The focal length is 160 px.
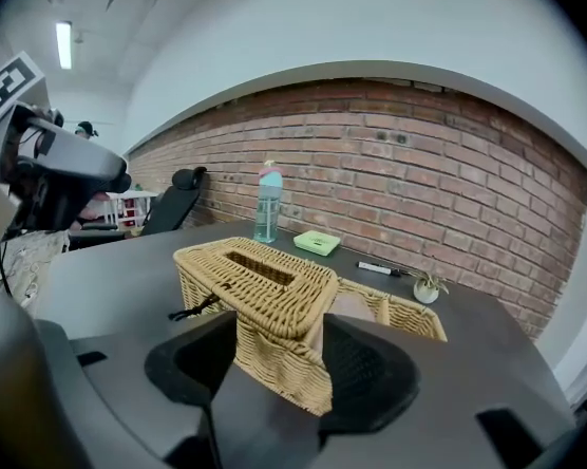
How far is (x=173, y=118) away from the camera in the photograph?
907 mm

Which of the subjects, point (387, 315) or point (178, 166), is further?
point (178, 166)

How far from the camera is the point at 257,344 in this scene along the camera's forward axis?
0.386 ft

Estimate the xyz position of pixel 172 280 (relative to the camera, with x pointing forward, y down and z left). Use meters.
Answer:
(0.259, 0.091, 0.238)

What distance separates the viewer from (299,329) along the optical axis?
0.111 metres

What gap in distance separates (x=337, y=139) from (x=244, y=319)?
0.670 m

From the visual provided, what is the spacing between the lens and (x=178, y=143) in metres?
1.099

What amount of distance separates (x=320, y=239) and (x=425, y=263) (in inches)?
16.20

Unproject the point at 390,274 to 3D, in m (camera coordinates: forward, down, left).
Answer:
(0.447, 0.120, -0.299)

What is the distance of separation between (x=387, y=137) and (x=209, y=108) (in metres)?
1.063

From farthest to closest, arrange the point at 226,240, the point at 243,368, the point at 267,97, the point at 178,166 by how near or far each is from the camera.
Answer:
the point at 178,166 → the point at 267,97 → the point at 226,240 → the point at 243,368

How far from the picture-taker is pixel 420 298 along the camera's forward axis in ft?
1.021

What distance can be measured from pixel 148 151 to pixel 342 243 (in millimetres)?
2605

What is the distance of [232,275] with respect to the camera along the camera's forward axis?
159 millimetres

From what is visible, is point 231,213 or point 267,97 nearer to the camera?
point 267,97

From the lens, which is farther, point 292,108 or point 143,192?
point 143,192

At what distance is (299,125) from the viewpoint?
62.7 cm

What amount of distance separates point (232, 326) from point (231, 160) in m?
0.956

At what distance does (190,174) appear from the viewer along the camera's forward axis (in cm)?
81.2

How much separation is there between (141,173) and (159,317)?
284.2cm

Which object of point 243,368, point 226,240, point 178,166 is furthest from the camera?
point 178,166

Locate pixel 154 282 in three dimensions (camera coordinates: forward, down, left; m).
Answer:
(0.236, 0.093, 0.266)

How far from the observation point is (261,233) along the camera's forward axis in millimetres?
546
